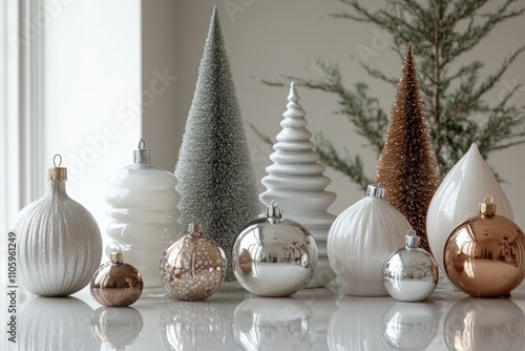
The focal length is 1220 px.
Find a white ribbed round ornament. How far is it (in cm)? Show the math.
Position in the image: (57, 242)
Opposite edges: (56, 295), (58, 155)
Size in pixels = sqrt((58 - 56)^2 + (295 - 155)^2) = 140 px
Actual size: about 13.6 cm
Depth = focal length * actual size / size in pixels = 1220 * 13.6 / 140 = 118.5 cm
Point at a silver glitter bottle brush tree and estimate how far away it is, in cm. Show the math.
Position in the image: (215, 152)
Opposite edges: (215, 7), (226, 279)
Size in pixels = sqrt((226 - 215)^2 + (279 - 7)^2) = 272 px
Actual size: about 28.4 cm
Depth = focal length * actual size / size in pixels = 1220 * 28.4 / 272 = 127.4 cm
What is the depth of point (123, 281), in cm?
112.5
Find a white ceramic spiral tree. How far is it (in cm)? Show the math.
Position in the image: (301, 184)
Opposite edges: (291, 85), (322, 285)
Size in pixels = sqrt((322 - 291)^2 + (285 - 85)^2) = 202 px
Actual size: about 21.1 cm
Depth = focal length * actual size / size in pixels = 1220 * 21.1 / 202 = 127.4 cm
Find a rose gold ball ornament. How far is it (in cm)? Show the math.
Position in the image: (192, 266)
Opposite edges: (184, 298), (200, 225)
Size in pixels = sqrt((200 - 184)^2 + (298 - 225)^2) = 75 px
Actual size: about 7.1 cm
Depth = focal length * actual size / size in pixels = 1220 * 7.1 / 75 = 115.5 cm
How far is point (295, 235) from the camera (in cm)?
116.9
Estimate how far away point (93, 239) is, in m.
1.187
